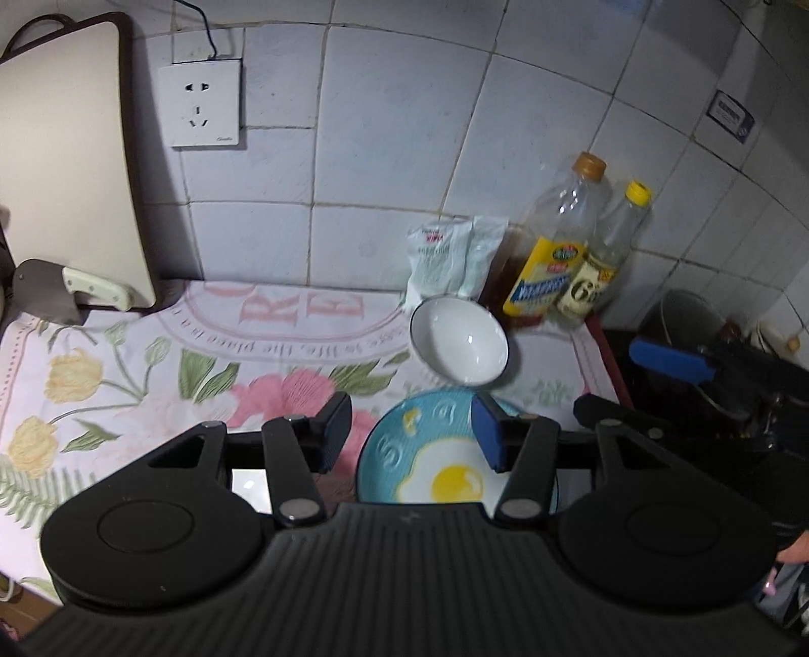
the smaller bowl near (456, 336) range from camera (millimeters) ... 453
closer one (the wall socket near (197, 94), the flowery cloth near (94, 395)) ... wall socket
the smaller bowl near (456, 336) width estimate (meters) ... 0.119
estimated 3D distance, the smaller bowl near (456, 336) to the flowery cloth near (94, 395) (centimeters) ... 45.0
